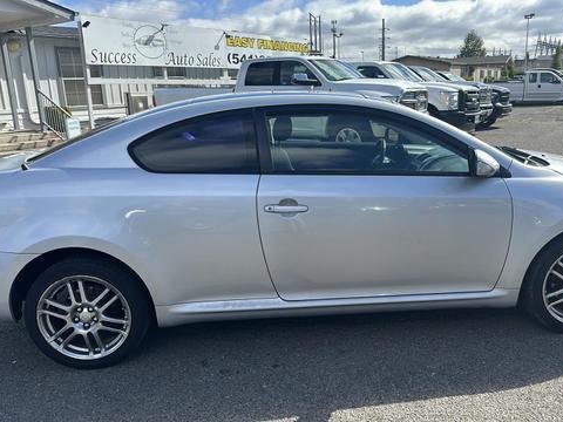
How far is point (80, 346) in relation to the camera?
3128 mm

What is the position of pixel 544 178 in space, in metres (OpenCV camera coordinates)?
(1.66, -0.20, 2.97)

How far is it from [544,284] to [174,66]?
14.6 m

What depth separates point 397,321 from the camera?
344 cm

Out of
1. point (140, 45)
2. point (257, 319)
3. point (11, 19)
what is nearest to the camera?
point (257, 319)

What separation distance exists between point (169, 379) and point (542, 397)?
83.1 inches

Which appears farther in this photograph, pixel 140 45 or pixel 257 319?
pixel 140 45

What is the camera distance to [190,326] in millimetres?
3594

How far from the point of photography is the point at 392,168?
9.87 feet

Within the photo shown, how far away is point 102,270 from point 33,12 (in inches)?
404

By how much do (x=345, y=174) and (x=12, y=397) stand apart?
2287 mm

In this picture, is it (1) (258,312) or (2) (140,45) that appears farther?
(2) (140,45)

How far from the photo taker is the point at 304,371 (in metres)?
2.94

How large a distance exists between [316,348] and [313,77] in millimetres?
7706

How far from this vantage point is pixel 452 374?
2813mm

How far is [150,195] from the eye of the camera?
9.44ft

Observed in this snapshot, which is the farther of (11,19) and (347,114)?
(11,19)

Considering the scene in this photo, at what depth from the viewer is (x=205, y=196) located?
113 inches

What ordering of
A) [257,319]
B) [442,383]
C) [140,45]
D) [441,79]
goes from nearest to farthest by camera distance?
[442,383], [257,319], [140,45], [441,79]

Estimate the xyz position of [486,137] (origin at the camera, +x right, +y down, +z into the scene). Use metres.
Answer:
(5.99, -2.15, 13.91)

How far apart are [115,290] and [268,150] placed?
48.7 inches

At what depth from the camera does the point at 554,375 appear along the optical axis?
2.73 metres

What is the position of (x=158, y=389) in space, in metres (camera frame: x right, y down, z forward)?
(-0.70, 1.03, 2.86)
